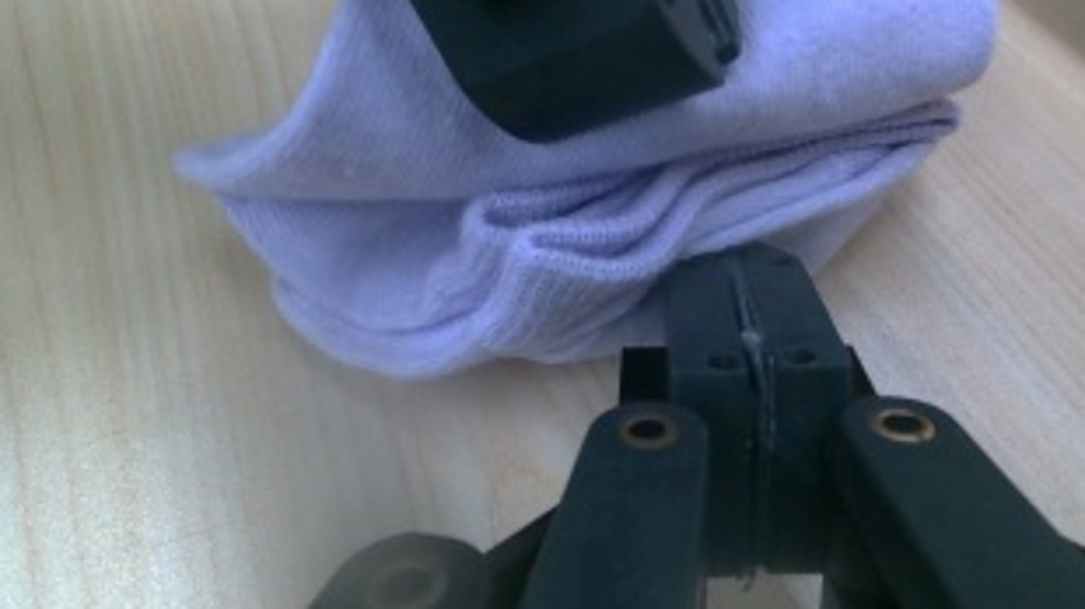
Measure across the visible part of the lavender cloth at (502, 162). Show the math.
Actual span ≈ 9.9 cm
Edges: (226, 211), (967, 82)
Span in the image = √((967 - 226)² + (211 - 82)²) = 752 px
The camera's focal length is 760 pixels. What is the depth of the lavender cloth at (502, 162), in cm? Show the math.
Distance from the camera = focal length × actual span / span in the image = 760 × 9.9 / 752 = 10.0 cm
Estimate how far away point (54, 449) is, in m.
0.114
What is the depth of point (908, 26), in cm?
8.8
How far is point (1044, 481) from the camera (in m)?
0.102
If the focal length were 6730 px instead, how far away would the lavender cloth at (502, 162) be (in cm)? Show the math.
Distance from the camera = focal length × actual span / span in the image = 6730 × 9.9 / 752 = 88.6 cm
